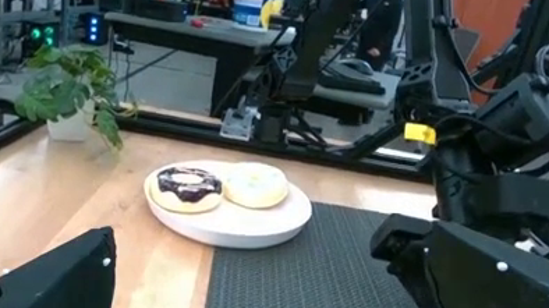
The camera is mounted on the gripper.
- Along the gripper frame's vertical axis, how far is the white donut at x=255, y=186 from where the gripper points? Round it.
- For the arm to point straight at the white donut at x=255, y=186, its up/down shift in the gripper's own frame is 16 cm down.
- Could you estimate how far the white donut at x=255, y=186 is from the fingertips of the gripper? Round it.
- From the end effector fingertips to the white donut at x=255, y=186 it is 42 cm.
